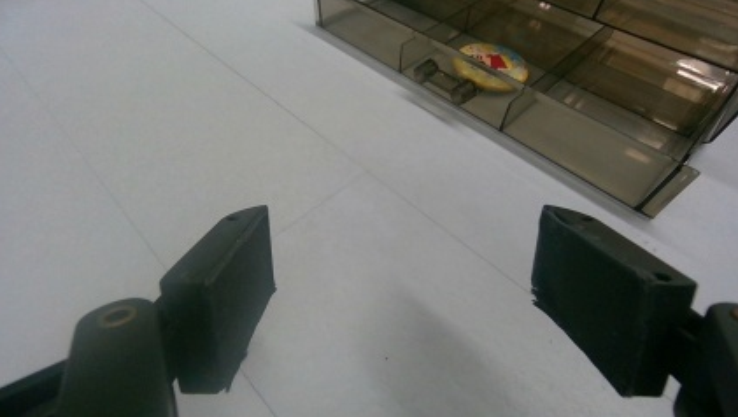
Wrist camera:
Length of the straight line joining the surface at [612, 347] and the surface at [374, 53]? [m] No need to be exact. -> 0.21 m
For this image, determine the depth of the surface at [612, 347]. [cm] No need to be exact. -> 7 cm
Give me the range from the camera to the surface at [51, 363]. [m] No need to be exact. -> 0.12 m
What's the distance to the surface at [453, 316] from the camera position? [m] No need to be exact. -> 0.14 m
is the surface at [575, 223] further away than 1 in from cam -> yes
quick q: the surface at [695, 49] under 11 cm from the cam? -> no
